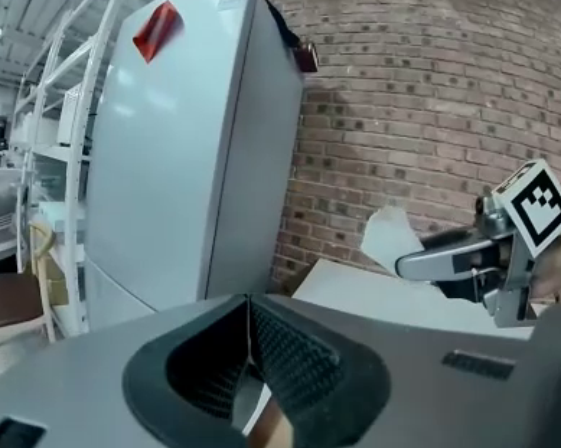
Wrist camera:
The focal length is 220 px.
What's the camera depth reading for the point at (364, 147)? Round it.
84 cm.
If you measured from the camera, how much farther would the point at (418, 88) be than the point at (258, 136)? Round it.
20 cm.
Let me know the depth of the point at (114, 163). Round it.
46 cm.
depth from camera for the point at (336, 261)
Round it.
93 cm.
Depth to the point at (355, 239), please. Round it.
90 cm.
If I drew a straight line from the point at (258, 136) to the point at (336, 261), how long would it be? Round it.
63 cm.
